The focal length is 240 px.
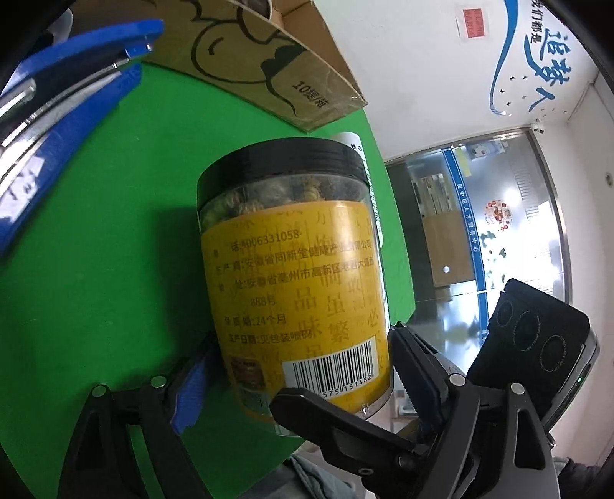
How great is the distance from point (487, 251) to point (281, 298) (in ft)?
9.548

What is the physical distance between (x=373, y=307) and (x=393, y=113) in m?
2.165

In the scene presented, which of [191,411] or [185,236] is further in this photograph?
[185,236]

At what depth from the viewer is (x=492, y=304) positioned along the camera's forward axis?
6.913 feet

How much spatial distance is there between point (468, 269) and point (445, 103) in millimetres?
1808

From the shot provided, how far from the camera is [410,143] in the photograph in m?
2.256

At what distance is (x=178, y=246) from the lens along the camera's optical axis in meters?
0.117

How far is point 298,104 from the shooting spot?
0.580ft

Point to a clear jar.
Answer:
(296,276)

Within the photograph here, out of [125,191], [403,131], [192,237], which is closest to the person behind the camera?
[125,191]

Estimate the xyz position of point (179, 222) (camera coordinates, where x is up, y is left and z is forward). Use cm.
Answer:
(2.4, 7.4, 11.9)

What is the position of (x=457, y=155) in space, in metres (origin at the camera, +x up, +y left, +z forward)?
(1.302, -1.802, 2.216)

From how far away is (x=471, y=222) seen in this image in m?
2.219

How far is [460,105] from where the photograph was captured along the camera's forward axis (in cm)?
144.9

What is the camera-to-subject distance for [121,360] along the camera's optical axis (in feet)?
0.254

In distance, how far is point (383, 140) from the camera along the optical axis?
2.150 meters

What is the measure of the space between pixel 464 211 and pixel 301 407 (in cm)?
291.1

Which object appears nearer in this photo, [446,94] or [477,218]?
[446,94]
